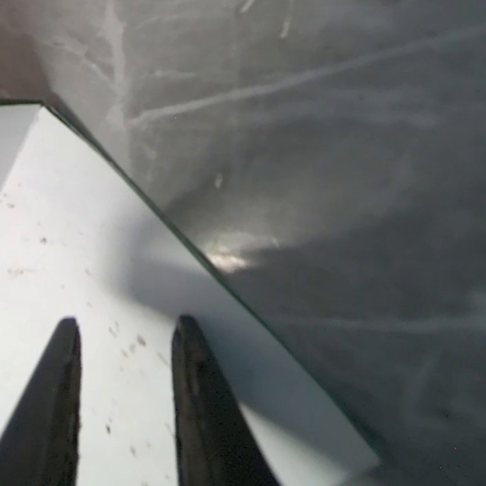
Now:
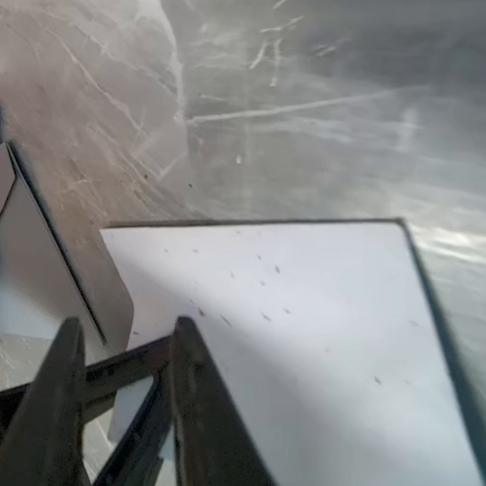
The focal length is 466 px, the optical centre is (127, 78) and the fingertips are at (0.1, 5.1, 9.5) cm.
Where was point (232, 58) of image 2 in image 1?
out of view
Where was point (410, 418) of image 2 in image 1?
out of view
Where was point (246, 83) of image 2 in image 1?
[234, 39]
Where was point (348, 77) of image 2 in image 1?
out of view
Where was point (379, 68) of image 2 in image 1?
out of view
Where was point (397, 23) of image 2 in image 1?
out of view
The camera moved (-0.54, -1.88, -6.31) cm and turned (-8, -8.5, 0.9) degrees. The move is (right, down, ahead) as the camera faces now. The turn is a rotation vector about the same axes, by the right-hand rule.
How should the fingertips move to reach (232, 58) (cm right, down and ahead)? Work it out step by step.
In image 1: out of view, so can't triangulate
Depth ~ 13.9 cm
Right of the camera = (x - centre x) * depth / focal length = (232 - 127) * 13.9 / 466 = 3.1 cm
Down from the camera = (y - centre y) * depth / focal length = (58 - 78) * 13.9 / 466 = -0.6 cm
From the fingertips = (right, down, depth) - fingertips = (3.1, -0.6, 13.9) - (0.1, 5.1, 9.5) = (3.0, -5.7, 4.4) cm
Between the fingers? no
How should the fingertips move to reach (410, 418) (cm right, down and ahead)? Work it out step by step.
In image 1: out of view, so can't triangulate
Depth ~ 13.3 cm
Right of the camera ~ 8.1 cm
Down from the camera ~ 9.1 cm
From the fingertips = (right, down, depth) - fingertips = (8.1, 9.1, 13.3) - (0.1, 5.1, 9.5) = (8.0, 4.0, 3.8) cm
Between the fingers? no
